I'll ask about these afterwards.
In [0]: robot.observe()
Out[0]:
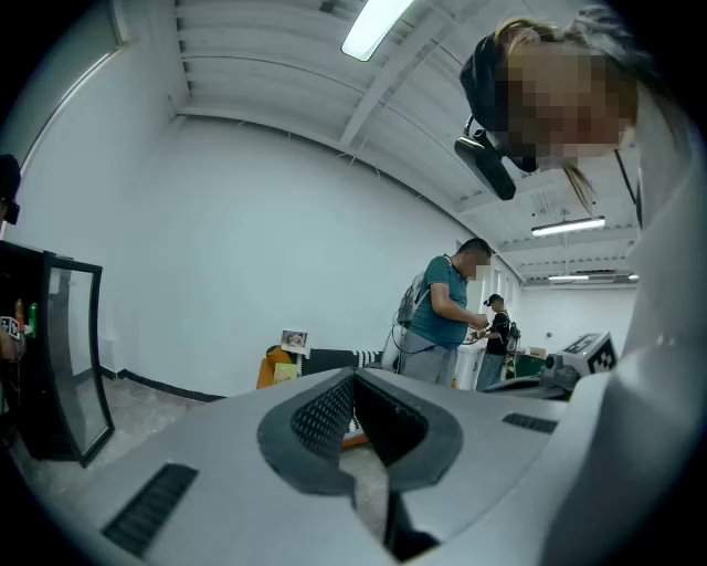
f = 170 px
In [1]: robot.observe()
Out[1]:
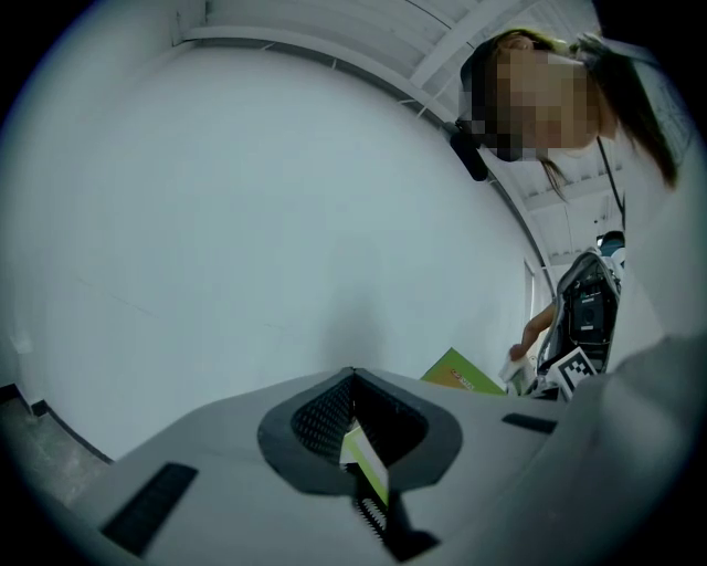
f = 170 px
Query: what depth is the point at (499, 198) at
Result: About 1.41 m from the camera.
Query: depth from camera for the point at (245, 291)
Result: The depth is 0.46 m.
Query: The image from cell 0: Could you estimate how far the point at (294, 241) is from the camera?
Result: Depth: 1.43 m.
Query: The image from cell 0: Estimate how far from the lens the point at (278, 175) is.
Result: Somewhere near 1.37 m.
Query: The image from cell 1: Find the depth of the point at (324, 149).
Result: Estimated at 0.61 m.
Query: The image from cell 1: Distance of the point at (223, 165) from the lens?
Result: Somewhere near 0.44 m.
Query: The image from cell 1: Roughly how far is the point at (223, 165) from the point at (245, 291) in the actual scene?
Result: I get 0.48 m.
